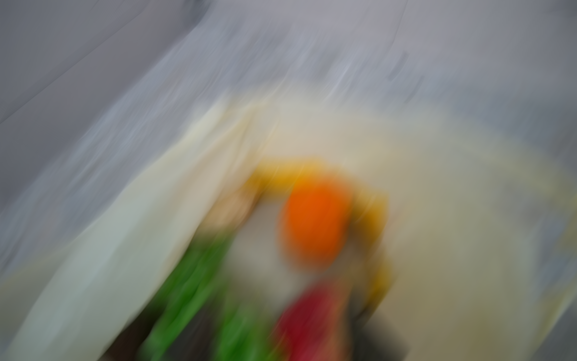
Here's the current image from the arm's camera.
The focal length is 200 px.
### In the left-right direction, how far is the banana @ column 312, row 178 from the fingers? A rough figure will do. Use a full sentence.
In the left-right direction, the banana @ column 312, row 178 is displaced from the claw by 3 cm right.

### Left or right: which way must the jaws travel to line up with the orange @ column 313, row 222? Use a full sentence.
Relative to my fingers, the orange @ column 313, row 222 is on my right.

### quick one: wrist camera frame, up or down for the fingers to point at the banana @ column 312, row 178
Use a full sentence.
From the wrist cam's viewpoint, getting the tool on the banana @ column 312, row 178 means going up.

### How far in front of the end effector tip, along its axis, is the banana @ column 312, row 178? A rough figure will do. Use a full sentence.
The fingertips would come level with the banana @ column 312, row 178 after a forward move of 11 cm.

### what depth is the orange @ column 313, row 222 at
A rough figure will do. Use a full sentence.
Measured from the camera, the orange @ column 313, row 222 is 16 cm away.

